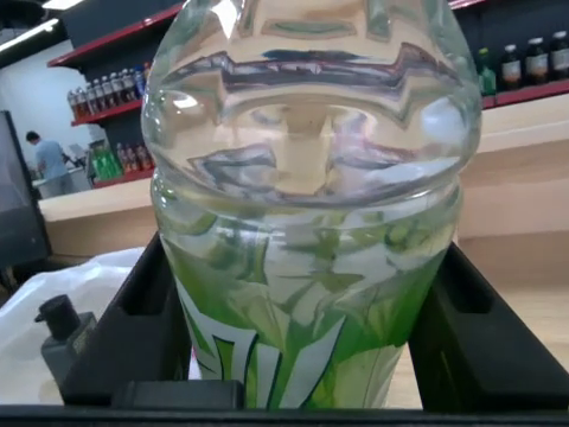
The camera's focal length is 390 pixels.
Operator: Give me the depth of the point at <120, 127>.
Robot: roughly 8.1 feet
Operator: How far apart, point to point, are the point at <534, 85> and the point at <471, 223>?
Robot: roughly 4.8 feet
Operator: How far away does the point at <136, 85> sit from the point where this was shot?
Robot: roughly 7.1 feet
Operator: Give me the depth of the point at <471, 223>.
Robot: roughly 1.8 feet
